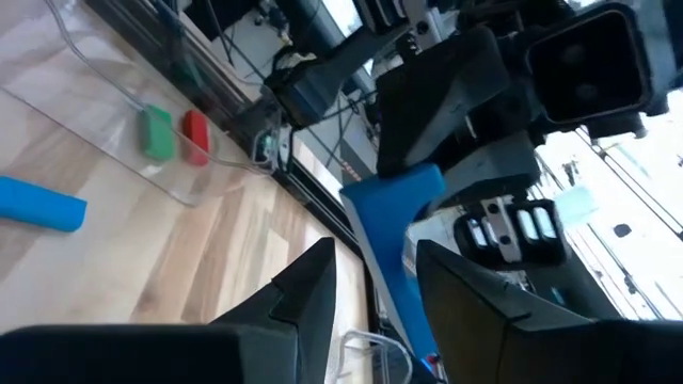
Input: Say whether the blue block at [36, 206] is less than 62 centimetres from the pincer tips. True or false?
Output: true
Input: Camera view: the green block at [155, 148] left or right of the gripper?
Output: left
Input: How far forward is the green block at [155, 148], measured from the fingertips along where the gripper points, in centimeters? No need to be exact.
Output: 25 centimetres
